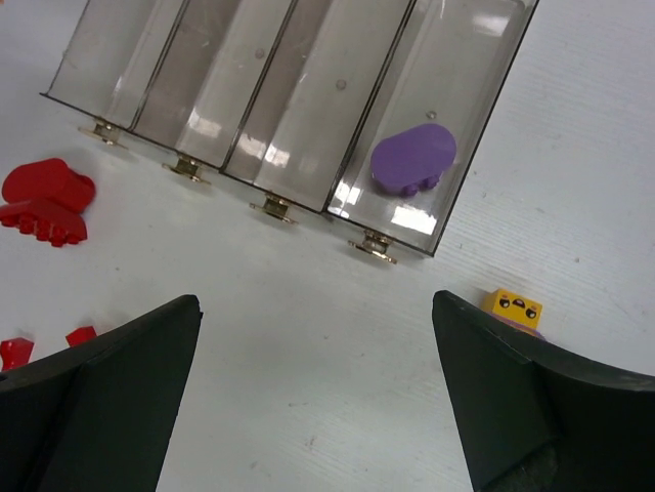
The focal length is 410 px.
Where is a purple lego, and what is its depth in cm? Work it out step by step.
Location: (410, 161)
Edge pixels: (374, 177), (456, 145)
Span in the image = sqrt((456 - 374)^2 + (177 - 145)^2) = 88 px
Real span ≈ 6.3 cm
Depth = focal length * real span / span in the image = 410 * 6.3 / 88 = 29.4 cm
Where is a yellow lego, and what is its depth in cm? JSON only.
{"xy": [513, 308], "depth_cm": 28.1}
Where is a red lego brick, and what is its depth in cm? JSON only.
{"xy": [16, 349], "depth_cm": 35.7}
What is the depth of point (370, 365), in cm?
32.5
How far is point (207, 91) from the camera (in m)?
0.356
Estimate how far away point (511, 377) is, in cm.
8.5
